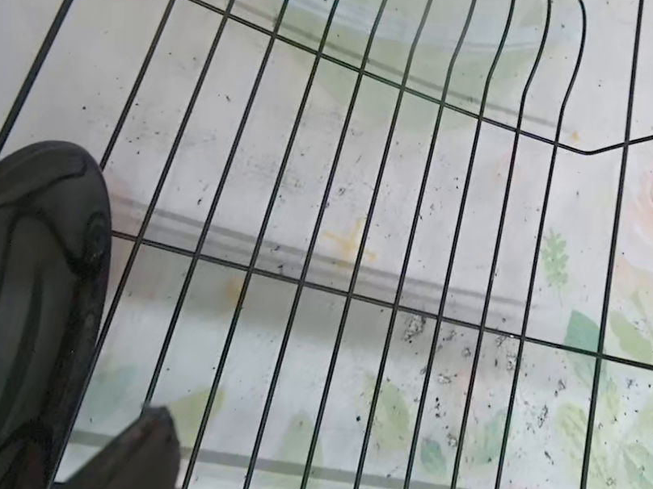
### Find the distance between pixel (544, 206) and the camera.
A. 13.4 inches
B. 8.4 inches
A

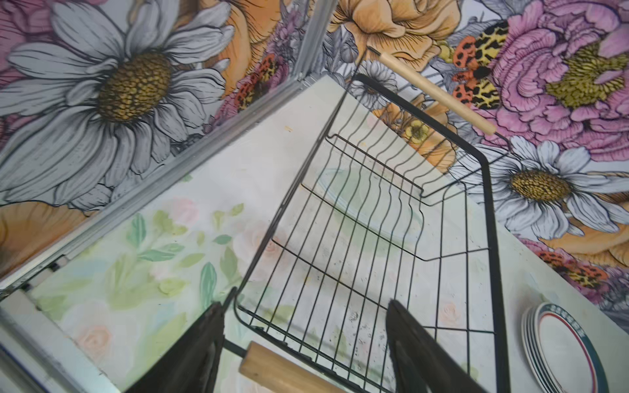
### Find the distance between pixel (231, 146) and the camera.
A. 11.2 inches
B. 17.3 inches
B

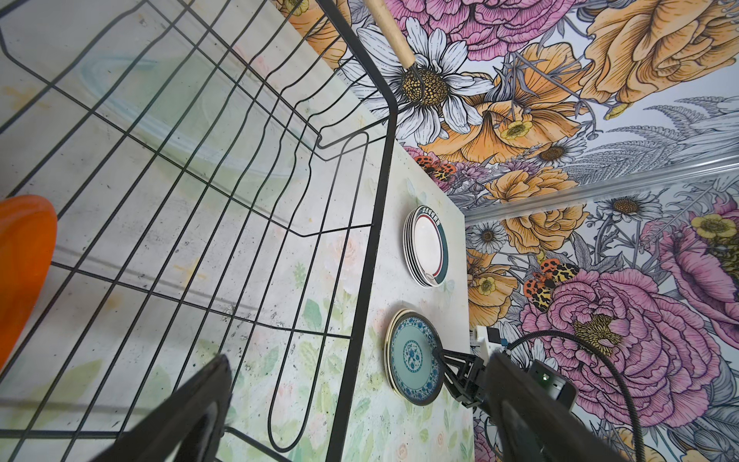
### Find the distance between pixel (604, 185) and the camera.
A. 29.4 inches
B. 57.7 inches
A

